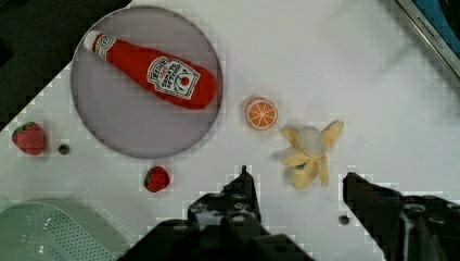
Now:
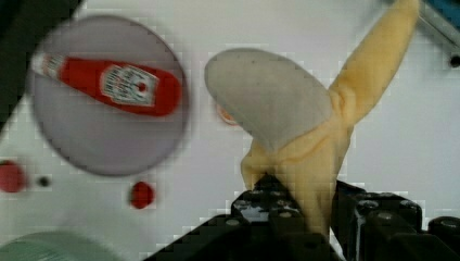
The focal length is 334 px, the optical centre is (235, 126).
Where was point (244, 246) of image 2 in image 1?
on the gripper
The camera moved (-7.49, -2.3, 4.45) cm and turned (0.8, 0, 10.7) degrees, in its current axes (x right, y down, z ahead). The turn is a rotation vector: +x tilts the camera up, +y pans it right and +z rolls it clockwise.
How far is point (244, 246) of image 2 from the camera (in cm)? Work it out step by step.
Same point in image 1: it moves with the camera, so can't triangulate
Depth ≈ 10.6 cm
